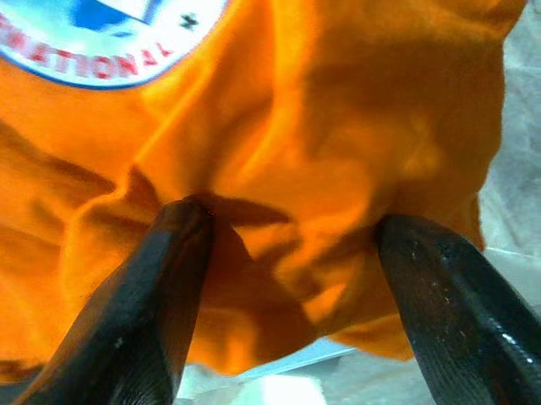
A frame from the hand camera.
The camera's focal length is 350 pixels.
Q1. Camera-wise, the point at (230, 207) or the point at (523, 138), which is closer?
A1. the point at (230, 207)

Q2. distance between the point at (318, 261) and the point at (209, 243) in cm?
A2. 3.1 cm

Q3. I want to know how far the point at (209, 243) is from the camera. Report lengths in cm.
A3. 9.2 cm

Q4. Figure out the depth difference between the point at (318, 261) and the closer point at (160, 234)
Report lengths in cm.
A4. 2.3 cm

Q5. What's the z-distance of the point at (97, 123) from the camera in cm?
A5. 8.8 cm

